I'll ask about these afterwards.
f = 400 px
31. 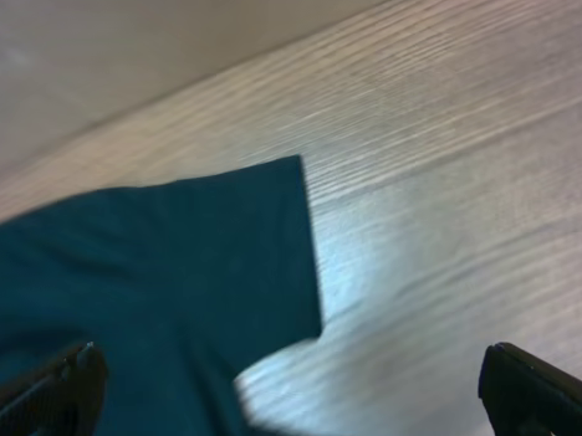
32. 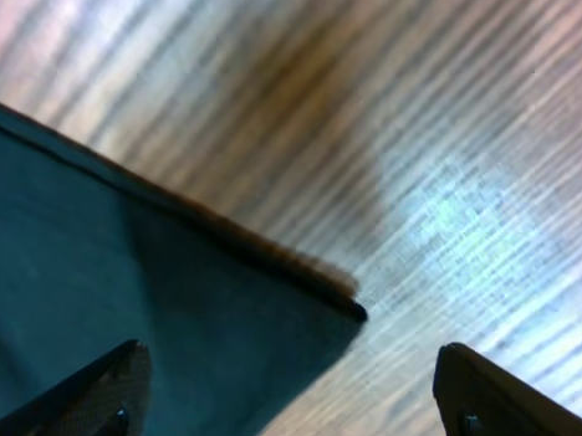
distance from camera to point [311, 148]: 0.106 m
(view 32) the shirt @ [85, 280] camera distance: 0.123 m
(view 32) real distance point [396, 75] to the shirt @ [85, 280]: 0.107 m
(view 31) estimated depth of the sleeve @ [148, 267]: 0.363 m
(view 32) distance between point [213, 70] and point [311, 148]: 0.031 m
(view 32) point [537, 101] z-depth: 0.100 m
